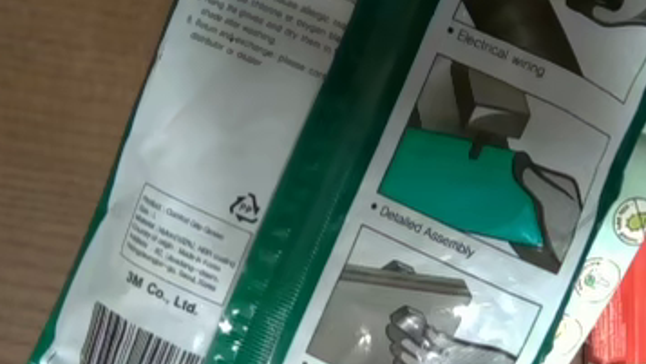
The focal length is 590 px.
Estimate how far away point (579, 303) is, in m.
0.162
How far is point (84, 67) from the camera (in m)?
0.172
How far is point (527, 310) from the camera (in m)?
0.150
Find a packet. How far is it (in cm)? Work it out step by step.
Pixel: (346, 225)
Opposite edges: (158, 53), (581, 255)
Size in pixels = sqrt((581 - 158)^2 + (255 - 53)^2) = 469 px
True size: about 12.7 cm
Distance = focal length * true size / size in pixels = 590 * 12.7 / 469 = 16.0 cm
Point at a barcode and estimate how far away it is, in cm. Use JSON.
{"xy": [122, 352], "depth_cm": 16.5}
